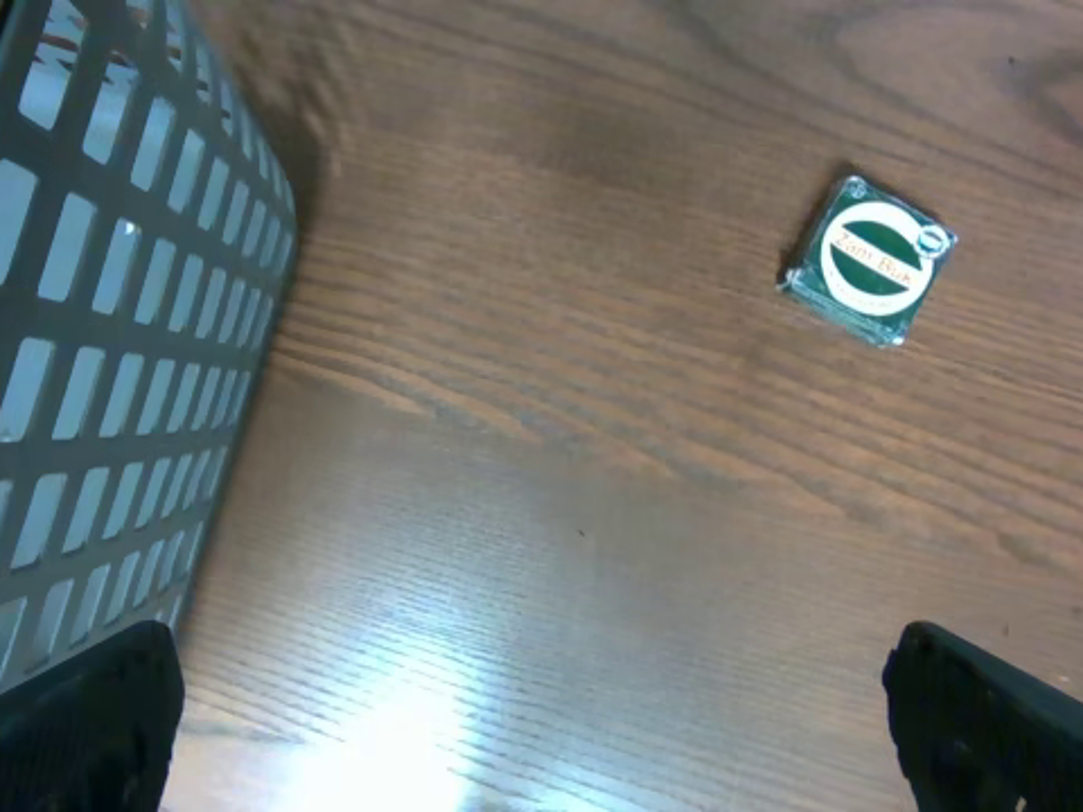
Horizontally, relative to the green-and-white round label, is the grey slatted basket @ <41, 294> left or right in the picture?
Answer:
left
width of the green-and-white round label more than 0.1 m?
Answer:
no
Against the grey slatted basket @ <41, 294> as a reference, what is the depth of the green-and-white round label relative to the camera? Answer farther or closer.
Answer:
farther
